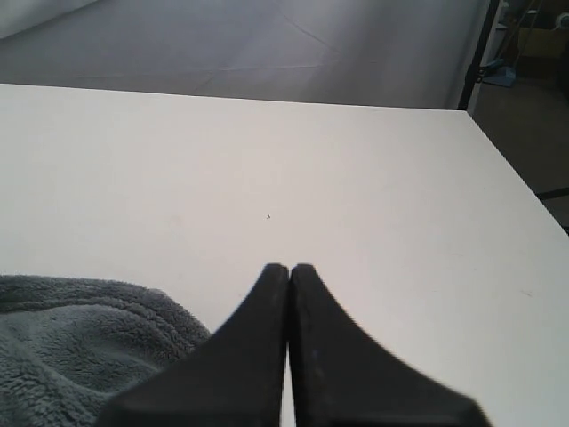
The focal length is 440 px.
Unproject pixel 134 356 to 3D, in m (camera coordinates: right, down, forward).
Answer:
(-0.081, 0.087, 0.239)

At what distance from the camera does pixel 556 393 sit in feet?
0.982

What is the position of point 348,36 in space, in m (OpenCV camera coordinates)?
(0.157, -0.391, 1.072)

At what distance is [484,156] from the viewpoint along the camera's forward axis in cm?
58.2

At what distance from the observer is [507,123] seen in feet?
8.352

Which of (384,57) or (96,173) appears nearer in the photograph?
(96,173)

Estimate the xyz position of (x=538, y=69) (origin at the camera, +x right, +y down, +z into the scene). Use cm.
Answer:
(185.8, -92.5, 323.0)

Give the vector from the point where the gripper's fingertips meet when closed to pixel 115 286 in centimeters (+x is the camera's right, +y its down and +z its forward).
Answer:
(-10.5, 2.2, 15.0)

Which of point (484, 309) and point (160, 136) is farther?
point (160, 136)

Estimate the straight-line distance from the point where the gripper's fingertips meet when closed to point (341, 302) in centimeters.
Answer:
24.1

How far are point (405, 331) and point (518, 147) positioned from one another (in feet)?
7.515

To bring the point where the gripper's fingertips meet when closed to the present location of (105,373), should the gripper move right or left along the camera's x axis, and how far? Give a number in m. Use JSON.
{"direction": "left", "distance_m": 0.093}

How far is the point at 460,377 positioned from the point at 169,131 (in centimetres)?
43.4

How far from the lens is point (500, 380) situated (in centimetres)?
30.5

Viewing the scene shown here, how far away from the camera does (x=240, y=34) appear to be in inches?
42.04

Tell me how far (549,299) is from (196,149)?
0.396 m

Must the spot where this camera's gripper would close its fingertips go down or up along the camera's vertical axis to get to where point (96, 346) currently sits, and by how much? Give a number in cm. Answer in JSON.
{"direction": "down", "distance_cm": 4.6}

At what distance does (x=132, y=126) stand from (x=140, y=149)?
0.062m

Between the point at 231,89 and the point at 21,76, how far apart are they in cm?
51.1

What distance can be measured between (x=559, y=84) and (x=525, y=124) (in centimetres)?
85.2

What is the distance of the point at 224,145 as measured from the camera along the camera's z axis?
1.808 feet

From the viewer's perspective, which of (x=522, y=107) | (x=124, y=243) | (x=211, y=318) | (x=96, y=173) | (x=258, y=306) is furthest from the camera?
(x=522, y=107)

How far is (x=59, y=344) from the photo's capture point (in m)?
0.230

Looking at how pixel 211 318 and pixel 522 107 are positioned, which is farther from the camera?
pixel 522 107

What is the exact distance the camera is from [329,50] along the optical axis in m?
1.089

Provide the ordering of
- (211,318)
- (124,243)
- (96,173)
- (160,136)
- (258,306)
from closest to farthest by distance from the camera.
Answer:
(258,306) < (211,318) < (124,243) < (96,173) < (160,136)

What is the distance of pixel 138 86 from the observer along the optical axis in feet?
3.681
